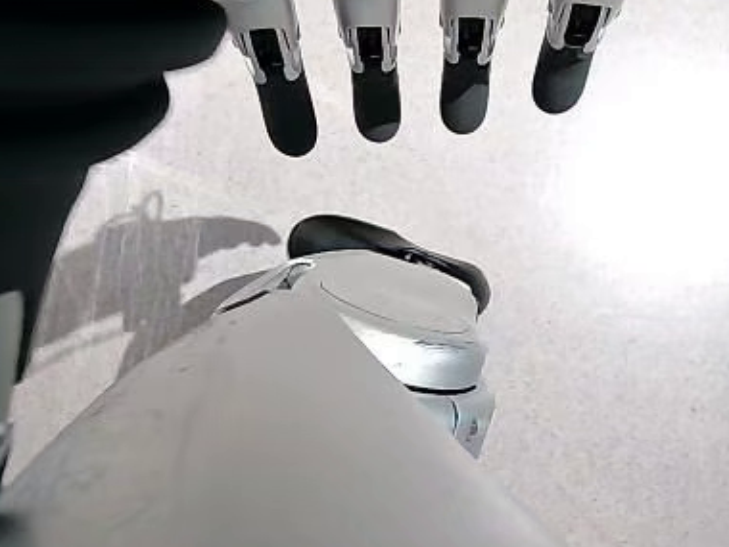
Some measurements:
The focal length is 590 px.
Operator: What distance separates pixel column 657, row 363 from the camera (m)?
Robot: Close to 0.589 metres.
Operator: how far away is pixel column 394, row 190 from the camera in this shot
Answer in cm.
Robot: About 62.1 centimetres from the camera.
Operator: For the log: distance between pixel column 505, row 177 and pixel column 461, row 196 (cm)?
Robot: I get 4.9 centimetres.
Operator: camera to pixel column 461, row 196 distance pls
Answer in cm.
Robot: The depth is 60.4 centimetres.
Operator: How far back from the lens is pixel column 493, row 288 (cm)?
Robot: 60.2 centimetres, roughly.
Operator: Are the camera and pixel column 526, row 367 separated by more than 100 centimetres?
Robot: No.
